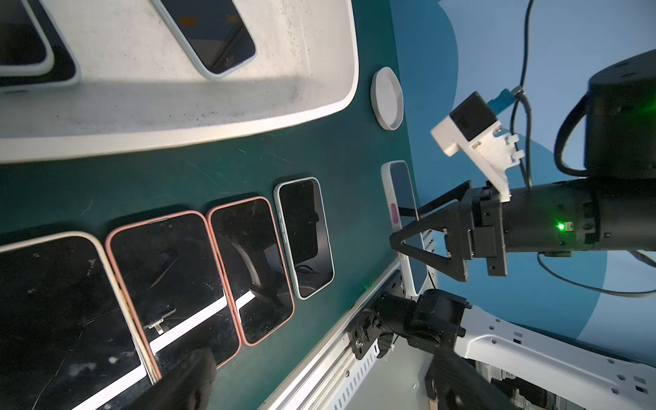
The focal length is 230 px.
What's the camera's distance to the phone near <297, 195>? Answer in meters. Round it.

0.30 meters

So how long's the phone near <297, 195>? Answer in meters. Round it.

0.15 meters

